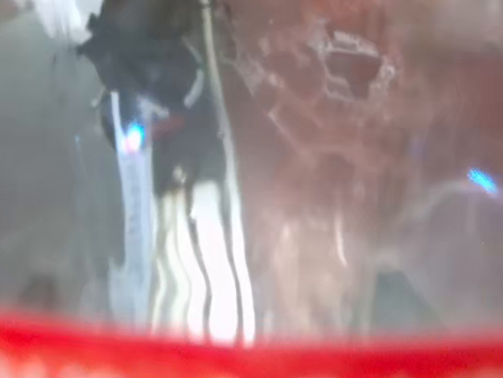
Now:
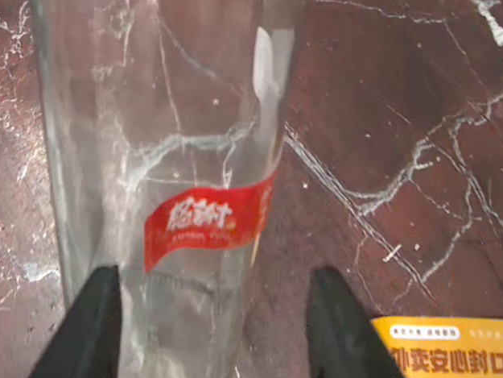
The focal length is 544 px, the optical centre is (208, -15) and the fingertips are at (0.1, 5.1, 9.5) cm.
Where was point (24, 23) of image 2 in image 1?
[363, 98]
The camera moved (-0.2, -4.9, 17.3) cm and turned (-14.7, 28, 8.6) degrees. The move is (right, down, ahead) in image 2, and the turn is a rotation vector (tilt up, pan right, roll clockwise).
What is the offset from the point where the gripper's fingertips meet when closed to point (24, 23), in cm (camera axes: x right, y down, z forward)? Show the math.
Same point in image 1: (363, 98)
Lens distortion: small
With the camera's turn undone = (363, 98) rotated by (14.7, -28, -8.6) degrees = (95, -50)
Parallax in y = -50 - 23 = -73 px
Pixels from centre = -50 - (-15) = -35 px
Depth = (focal length * move down - pixels from centre * move ahead) / parallax = (544 * (-4.9) - (-35) * 17.3) / (-73) = (-2665.6 - (-605.5)) / (-73) = -2060.1 / (-73) = 28.2 cm
Right of the camera: about -9.5 cm
Down from the camera: about 1.8 cm
From the fingertips = (right, down, depth) - fingertips = (-9.5, 1.8, 28.2) - (0.1, 5.1, 9.5) = (-9.6, -3.3, 18.7) cm
Between the fingers? no
